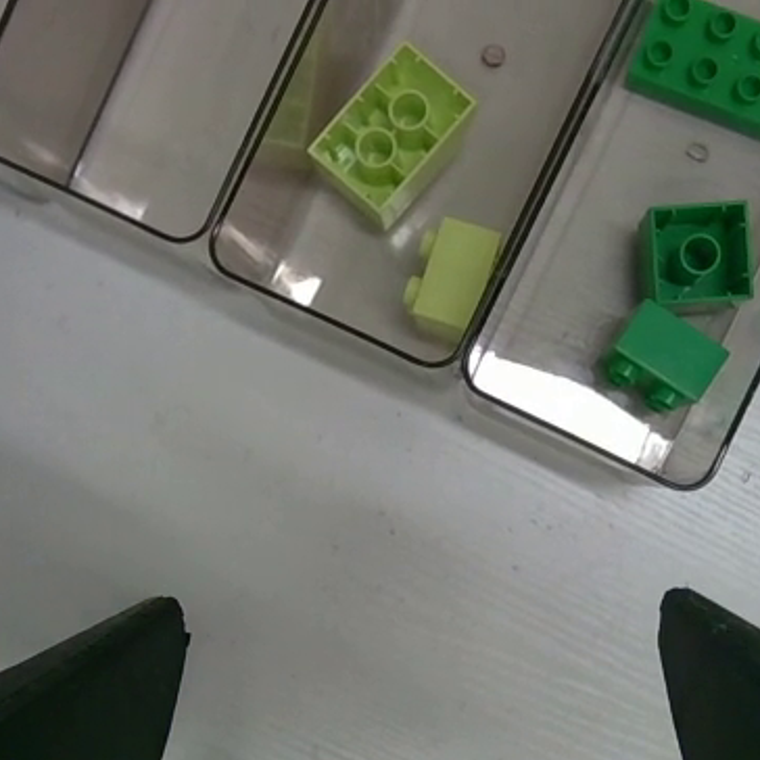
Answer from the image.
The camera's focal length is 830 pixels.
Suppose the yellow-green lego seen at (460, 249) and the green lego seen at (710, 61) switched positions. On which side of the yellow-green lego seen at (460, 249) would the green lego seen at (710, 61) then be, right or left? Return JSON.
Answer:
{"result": "left"}
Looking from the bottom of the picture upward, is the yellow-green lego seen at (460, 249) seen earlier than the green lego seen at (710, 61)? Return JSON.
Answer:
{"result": "yes"}
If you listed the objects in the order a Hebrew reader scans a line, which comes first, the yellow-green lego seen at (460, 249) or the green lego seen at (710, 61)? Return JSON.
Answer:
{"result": "the green lego"}
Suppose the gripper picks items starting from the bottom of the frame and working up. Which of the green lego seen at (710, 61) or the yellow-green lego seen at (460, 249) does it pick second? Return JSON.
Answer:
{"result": "the green lego"}
